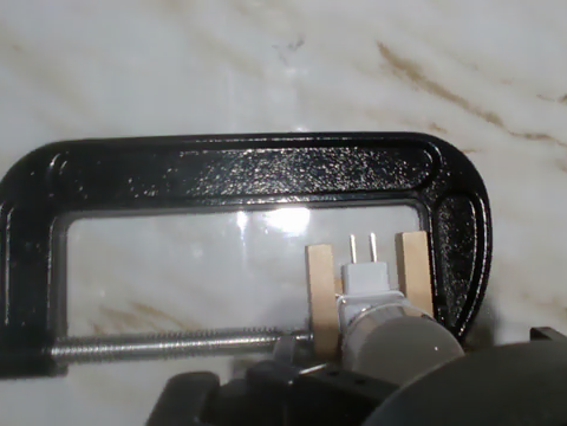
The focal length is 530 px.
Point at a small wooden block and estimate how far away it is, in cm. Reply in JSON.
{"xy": [412, 258], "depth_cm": 31.3}
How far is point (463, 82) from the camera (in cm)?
35.0
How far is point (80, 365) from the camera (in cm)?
32.0
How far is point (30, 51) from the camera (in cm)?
33.4
